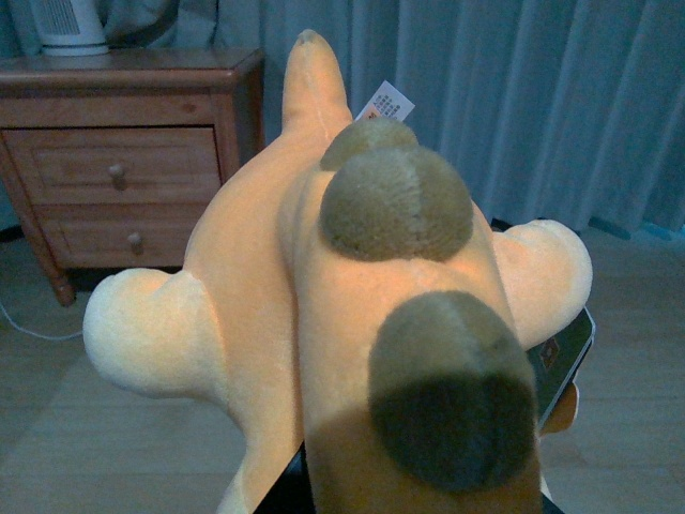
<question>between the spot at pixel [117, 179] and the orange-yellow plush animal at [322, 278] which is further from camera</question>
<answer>spot at pixel [117, 179]</answer>
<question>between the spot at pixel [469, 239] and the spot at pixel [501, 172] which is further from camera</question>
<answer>spot at pixel [501, 172]</answer>
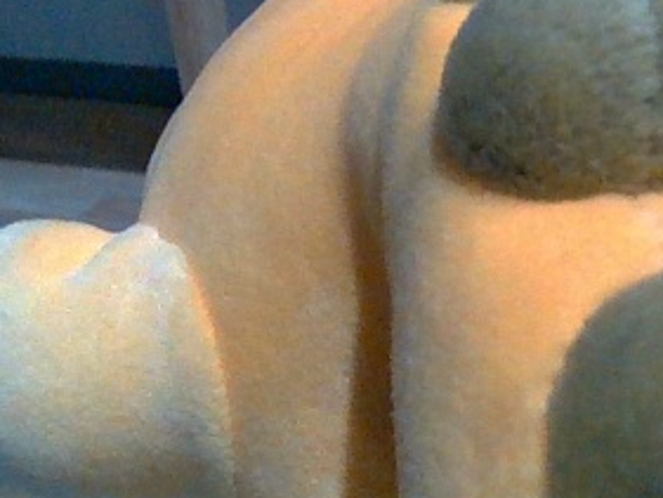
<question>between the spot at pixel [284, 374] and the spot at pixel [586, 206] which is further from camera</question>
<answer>spot at pixel [284, 374]</answer>
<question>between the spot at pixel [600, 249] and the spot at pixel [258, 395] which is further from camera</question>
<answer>spot at pixel [258, 395]</answer>
